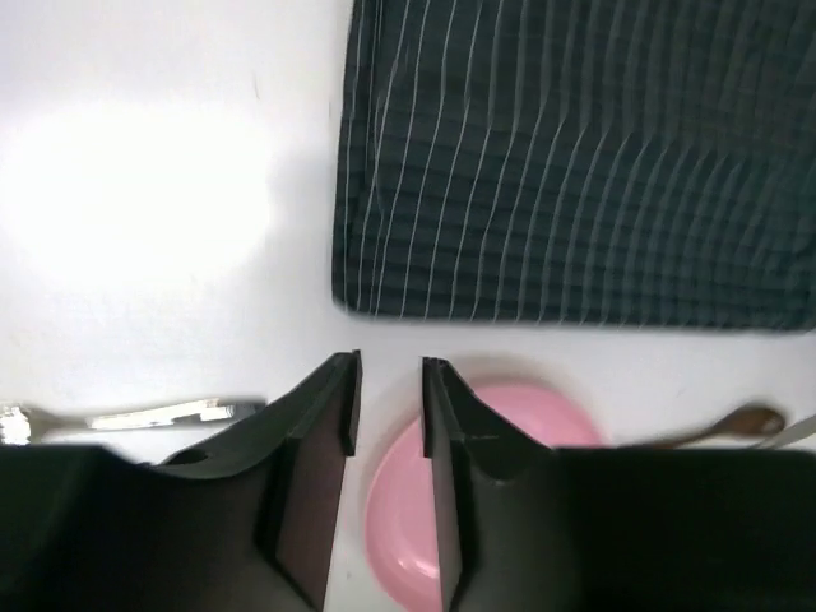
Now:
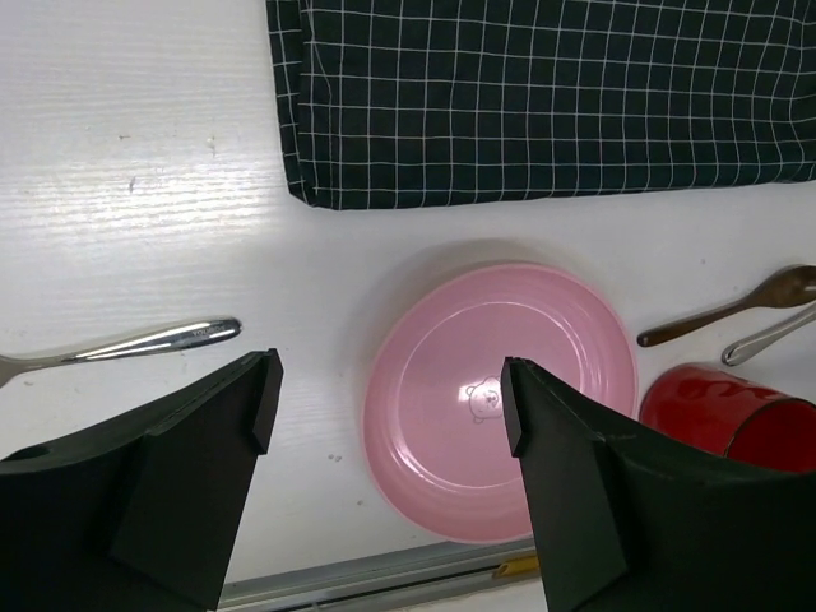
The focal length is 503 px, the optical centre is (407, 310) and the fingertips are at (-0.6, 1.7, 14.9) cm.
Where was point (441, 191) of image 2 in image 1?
[465, 312]
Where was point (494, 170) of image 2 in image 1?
[512, 300]
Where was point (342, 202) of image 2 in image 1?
[378, 315]
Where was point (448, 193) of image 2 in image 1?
[471, 314]
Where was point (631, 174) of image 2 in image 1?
[630, 312]
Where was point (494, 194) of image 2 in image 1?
[510, 318]
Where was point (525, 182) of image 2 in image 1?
[538, 312]
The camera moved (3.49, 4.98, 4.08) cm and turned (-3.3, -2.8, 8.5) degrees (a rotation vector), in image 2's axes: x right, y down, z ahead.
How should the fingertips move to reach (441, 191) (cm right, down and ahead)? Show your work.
Match in image 1: (465, 312)
Lens distortion: small
Corrected for the turn = (465, 312) rotated by (3.3, 2.8, -8.5) degrees = (488, 273)
Disparity in y = 273 - 191 = 82 px
Pixels from centre = 273 - 310 = -37 px
Depth = (focal length * move down - pixels from centre * move ahead) / disparity = (503 * 4.98 - (-37) * 4.08) / 82 = (2504.94 - (-150.96)) / 82 = 2655.9 / 82 = 32.4 cm
Right of the camera = (x - centre x) * depth / focal length = (441 - 407) * 32.4 / 503 = 2.2 cm
Down from the camera = (y - centre y) * depth / focal length = (191 - 310) * 32.4 / 503 = -7.7 cm
From the fingertips = (right, down, depth) - fingertips = (2.2, -7.7, 32.4) - (-0.6, 1.7, 14.9) = (2.8, -9.4, 17.5) cm
Is that point where the fingertips would close? no
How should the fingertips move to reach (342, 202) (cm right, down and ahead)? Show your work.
Match in image 1: (378, 315)
Lens distortion: small
Corrected for the turn = (378, 315) rotated by (3.3, 2.8, -8.5) degrees = (401, 289)
Disparity in y = 289 - 202 = 87 px
Pixels from centre = 289 - 310 = -21 px
Depth = (focal length * move down - pixels from centre * move ahead) / disparity = (503 * 4.98 - (-21) * 4.08) / 87 = (2504.94 - (-85.68)) / 87 = 2590.62 / 87 = 29.8 cm
Right of the camera = (x - centre x) * depth / focal length = (342 - 407) * 29.8 / 503 = -3.9 cm
Down from the camera = (y - centre y) * depth / focal length = (202 - 310) * 29.8 / 503 = -6.4 cm
From the fingertips = (right, down, depth) - fingertips = (-3.9, -6.4, 29.8) - (-0.6, 1.7, 14.9) = (-3.3, -8.1, 14.9) cm
Is that point where the fingertips would close? no
